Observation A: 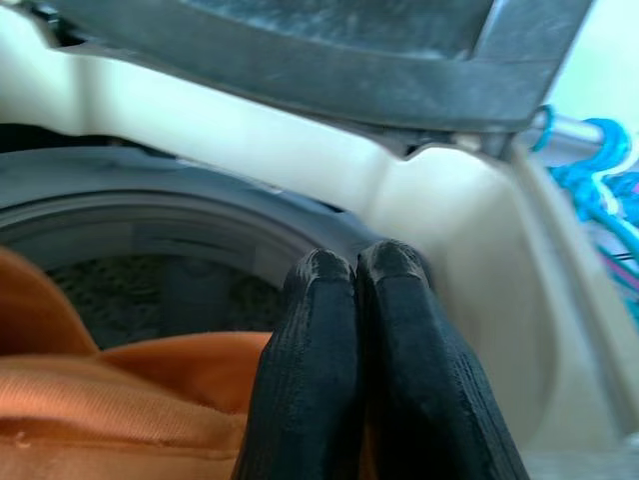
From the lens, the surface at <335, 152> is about 0.337 m away.
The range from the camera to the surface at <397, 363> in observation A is 0.058 m.
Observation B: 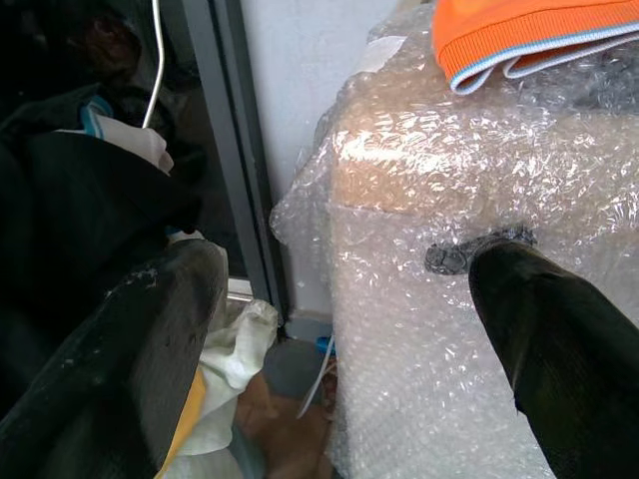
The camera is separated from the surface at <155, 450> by 0.067 m.
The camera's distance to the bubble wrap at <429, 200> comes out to 0.210 m.
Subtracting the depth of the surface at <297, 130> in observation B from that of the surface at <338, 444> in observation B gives -0.457 m.
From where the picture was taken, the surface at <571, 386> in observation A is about 0.156 m away.
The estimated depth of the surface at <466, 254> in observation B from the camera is 0.211 m.
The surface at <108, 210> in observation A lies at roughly 0.385 m from the camera.
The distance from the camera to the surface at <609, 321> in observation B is 0.064 m.
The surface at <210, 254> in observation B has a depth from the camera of 0.097 m.
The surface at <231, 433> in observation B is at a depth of 0.351 m.
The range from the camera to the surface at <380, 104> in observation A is 0.306 m.
